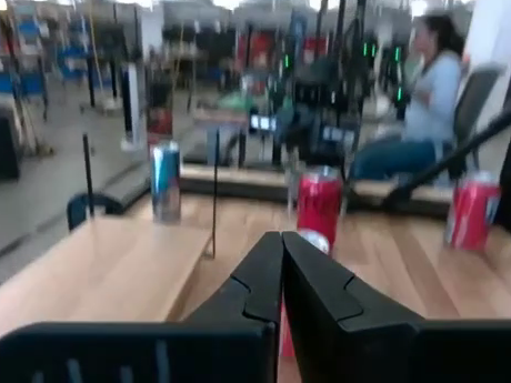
**Question:** Checking: how far is the red can at (476,194) from my camera right now? Reply in plain English.
**Answer:** Around 56.7 cm.

**Question:** What is the real-world size of the red can at (476,194) at its longest? Reply in plain English.
**Answer:** About 12.8 cm.

